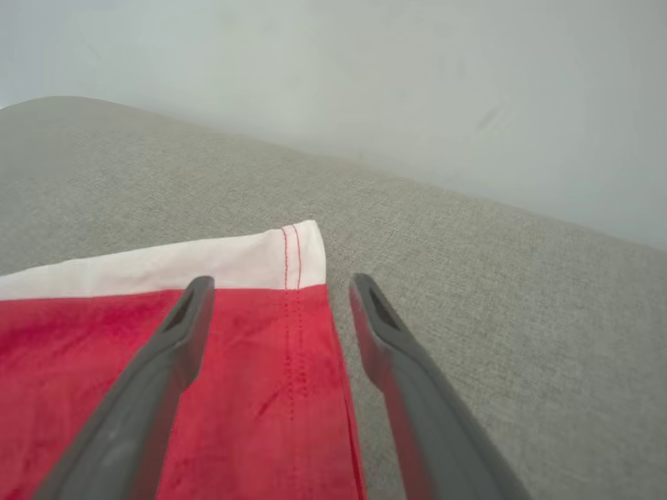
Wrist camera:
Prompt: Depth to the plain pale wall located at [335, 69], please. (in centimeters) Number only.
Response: 36.7

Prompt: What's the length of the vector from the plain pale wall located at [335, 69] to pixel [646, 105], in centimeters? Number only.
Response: 26.0

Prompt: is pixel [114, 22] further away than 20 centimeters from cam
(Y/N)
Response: Y

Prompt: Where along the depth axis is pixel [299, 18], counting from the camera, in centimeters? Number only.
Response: 35.4

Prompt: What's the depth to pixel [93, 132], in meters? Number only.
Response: 0.303

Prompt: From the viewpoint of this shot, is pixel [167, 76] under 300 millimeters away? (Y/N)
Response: N

